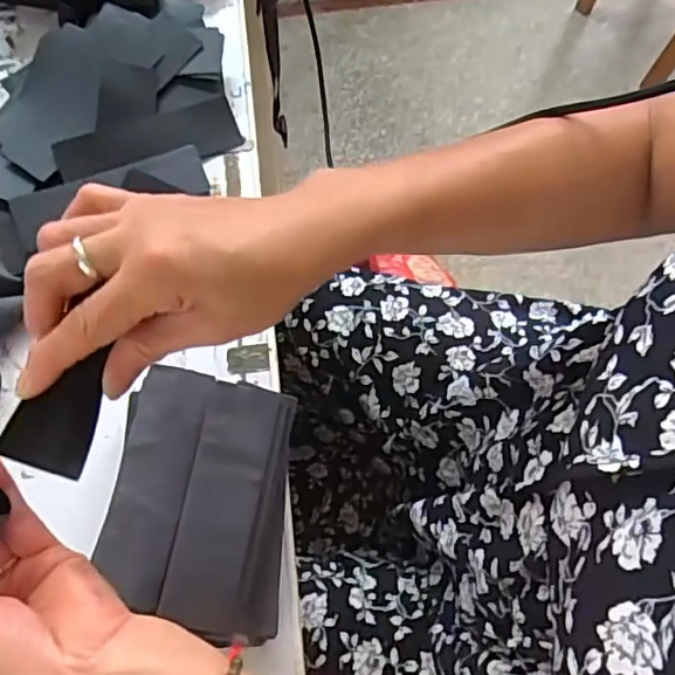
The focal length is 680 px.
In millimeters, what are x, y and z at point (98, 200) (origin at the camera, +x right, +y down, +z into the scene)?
(-111, -65, 316)

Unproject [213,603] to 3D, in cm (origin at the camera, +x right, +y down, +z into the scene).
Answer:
(-7.5, 16.2, 42.5)

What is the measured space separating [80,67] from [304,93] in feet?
3.26

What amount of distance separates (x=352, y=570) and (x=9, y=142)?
456 mm

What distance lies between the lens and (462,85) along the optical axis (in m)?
1.50

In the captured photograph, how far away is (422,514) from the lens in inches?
20.37

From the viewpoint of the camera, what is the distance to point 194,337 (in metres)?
0.30

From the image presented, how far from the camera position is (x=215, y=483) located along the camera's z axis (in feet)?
1.45

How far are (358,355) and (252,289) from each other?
33.1cm

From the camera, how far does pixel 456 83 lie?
4.949 feet

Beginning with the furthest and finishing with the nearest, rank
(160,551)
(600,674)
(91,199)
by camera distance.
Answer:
(160,551), (91,199), (600,674)

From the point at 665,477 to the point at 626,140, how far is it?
0.649 ft

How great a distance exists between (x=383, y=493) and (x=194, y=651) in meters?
0.47

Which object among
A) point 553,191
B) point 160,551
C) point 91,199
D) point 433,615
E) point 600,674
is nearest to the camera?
point 600,674

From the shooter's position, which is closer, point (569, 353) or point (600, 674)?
point (600, 674)

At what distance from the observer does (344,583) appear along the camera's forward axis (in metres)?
0.57

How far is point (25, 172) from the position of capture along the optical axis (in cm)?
54.4

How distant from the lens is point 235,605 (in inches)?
16.90

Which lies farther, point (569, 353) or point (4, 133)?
point (4, 133)

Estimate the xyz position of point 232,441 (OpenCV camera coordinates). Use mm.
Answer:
(-68, 67, 448)

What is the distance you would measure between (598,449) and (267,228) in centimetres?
17.2

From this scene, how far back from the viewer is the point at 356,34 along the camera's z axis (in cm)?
156.4

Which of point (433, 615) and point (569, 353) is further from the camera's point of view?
point (433, 615)
